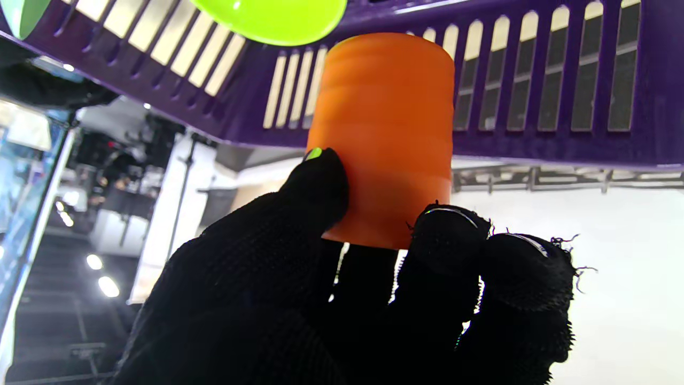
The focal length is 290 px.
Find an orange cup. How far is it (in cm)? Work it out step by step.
Location: (386, 133)
Endpoints: (377, 247), (383, 33)
Span in pixels = √((383 − 377)² + (247 − 33)²) = 214 px
Actual span ≈ 9.0 cm
Depth = focal length × actual span / span in pixels = 290 × 9.0 / 214 = 12.2 cm
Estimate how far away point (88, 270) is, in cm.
363.6
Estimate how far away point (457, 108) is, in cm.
25.4
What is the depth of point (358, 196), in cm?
11.6
